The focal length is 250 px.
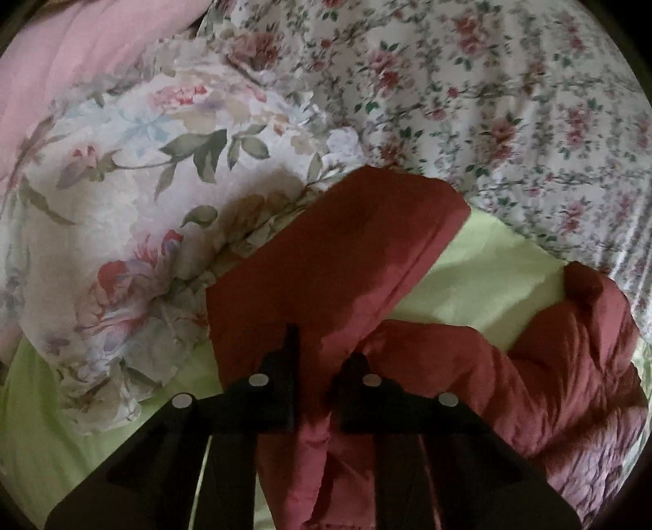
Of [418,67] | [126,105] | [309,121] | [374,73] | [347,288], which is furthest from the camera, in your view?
[309,121]

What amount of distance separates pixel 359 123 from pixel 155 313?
285 millimetres

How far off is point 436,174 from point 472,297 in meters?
0.147

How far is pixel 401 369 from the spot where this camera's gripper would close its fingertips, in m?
0.062

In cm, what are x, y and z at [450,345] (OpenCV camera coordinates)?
(9.3, 5.4, 14.6)

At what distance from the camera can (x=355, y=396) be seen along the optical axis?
7.2cm

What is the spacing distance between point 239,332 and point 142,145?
0.500 ft

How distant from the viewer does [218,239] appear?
18.8cm

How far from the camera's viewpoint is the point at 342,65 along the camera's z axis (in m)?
0.207

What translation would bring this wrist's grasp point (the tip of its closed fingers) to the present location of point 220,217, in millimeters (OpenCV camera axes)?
(-73, -73, 53)

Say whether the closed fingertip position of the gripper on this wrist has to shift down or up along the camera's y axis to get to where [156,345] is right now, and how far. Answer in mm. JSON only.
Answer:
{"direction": "down", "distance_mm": 29}

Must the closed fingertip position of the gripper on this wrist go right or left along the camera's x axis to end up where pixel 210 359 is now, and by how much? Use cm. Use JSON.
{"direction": "left", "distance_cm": 7.9}

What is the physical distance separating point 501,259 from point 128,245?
1.118 ft

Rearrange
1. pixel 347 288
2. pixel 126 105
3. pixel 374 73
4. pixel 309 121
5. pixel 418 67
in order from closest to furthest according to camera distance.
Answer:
1. pixel 347 288
2. pixel 126 105
3. pixel 418 67
4. pixel 374 73
5. pixel 309 121

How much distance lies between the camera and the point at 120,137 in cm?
12.7

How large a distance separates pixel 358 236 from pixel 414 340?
8.3 cm

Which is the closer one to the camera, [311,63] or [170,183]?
[170,183]

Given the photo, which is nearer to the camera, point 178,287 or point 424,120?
point 178,287

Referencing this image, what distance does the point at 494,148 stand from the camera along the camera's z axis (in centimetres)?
19.5

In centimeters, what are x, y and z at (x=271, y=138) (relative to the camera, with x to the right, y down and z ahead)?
(-3.8, -11.4, 20.2)

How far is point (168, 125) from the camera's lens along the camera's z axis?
15.1cm

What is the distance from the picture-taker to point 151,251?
0.493 ft

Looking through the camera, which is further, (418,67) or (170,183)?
(418,67)

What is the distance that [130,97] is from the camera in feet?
0.431

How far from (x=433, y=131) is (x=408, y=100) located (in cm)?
4.3

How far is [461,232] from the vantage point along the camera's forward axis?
0.229m

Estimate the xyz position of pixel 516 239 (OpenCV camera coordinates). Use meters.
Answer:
(0.251, -0.033, 0.234)
